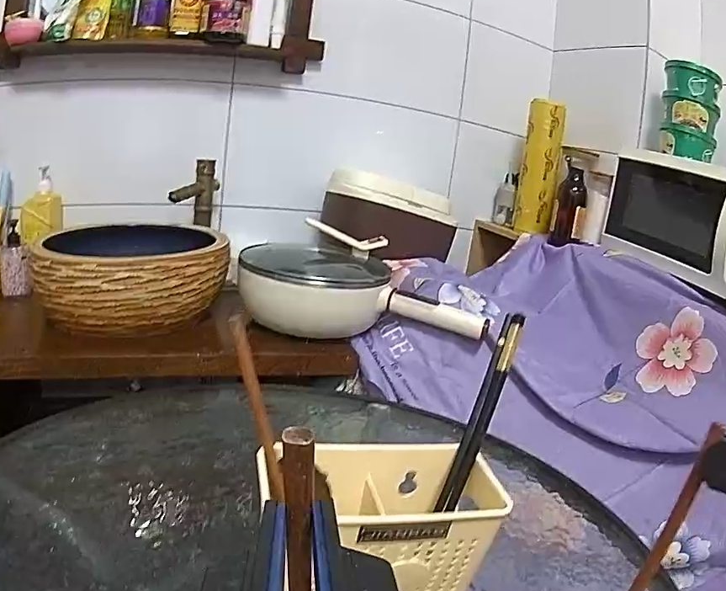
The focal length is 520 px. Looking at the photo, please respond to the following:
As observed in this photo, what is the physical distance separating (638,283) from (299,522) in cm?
101.7

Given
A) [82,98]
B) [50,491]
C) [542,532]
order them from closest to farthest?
1. [50,491]
2. [542,532]
3. [82,98]

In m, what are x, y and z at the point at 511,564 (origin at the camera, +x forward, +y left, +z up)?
(0.438, -0.152, -0.253)

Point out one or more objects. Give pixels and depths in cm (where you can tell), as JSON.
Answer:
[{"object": "purple flowered cloth", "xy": [680, 386], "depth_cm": 75.6}, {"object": "round glass table", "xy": [34, 555]}, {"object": "cream utensil basket", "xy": [437, 536], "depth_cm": 26.5}, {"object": "woven basin", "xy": [129, 277], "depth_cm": 75.4}, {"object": "wooden-handled utensil", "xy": [252, 393], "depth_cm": 28.8}, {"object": "brown chopstick", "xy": [300, 471], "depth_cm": 10.7}]

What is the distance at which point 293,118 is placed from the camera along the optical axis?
1208mm

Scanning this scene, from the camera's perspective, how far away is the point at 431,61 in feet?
4.218

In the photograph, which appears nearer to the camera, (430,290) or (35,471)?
(35,471)

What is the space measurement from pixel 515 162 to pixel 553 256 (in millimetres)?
437

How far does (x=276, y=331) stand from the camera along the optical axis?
0.934 meters

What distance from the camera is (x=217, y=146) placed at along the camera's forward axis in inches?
45.80

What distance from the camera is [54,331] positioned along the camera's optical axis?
0.799 meters

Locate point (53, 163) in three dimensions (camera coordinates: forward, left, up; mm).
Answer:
(1026, 703, 338)

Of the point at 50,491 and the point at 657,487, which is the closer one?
the point at 50,491

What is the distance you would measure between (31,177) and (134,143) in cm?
26.0

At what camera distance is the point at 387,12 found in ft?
3.948

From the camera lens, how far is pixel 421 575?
0.275 m

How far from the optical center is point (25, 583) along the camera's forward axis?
30.3 cm

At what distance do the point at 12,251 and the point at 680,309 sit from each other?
1.326 m
